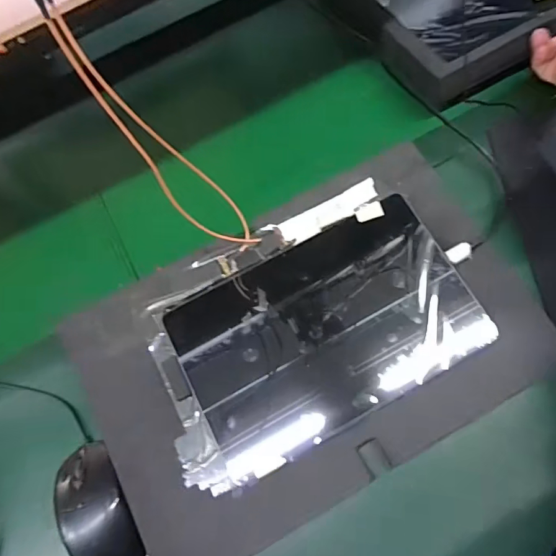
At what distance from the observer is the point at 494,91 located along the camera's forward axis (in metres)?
0.481

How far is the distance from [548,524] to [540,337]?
151 mm

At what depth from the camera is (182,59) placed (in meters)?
0.650

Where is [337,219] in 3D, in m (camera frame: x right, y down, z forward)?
(0.061, -0.054, 0.416)

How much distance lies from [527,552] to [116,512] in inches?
13.21

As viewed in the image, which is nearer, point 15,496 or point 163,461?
point 163,461

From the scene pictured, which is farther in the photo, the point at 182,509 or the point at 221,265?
the point at 221,265

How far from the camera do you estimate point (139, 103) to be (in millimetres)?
665

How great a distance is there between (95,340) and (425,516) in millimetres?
338

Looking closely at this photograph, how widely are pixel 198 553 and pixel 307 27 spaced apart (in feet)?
2.154

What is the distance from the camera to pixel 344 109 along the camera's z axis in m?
0.511

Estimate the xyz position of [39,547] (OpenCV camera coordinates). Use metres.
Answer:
(-0.211, 0.245, 0.402)

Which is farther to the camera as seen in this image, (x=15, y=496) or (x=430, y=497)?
(x=15, y=496)

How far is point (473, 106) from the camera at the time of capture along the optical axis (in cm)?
45.8

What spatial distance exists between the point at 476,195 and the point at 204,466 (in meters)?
0.369

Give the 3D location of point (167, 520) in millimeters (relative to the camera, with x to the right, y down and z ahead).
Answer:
(-87, 200, 355)

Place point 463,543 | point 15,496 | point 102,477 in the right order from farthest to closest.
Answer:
1. point 15,496
2. point 102,477
3. point 463,543

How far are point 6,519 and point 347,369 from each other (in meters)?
0.329

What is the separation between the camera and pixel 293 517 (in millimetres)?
340

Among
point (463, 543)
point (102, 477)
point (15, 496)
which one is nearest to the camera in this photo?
point (463, 543)

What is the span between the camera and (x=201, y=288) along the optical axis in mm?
416

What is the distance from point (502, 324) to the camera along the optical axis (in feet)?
1.180

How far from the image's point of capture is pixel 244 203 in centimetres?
50.3
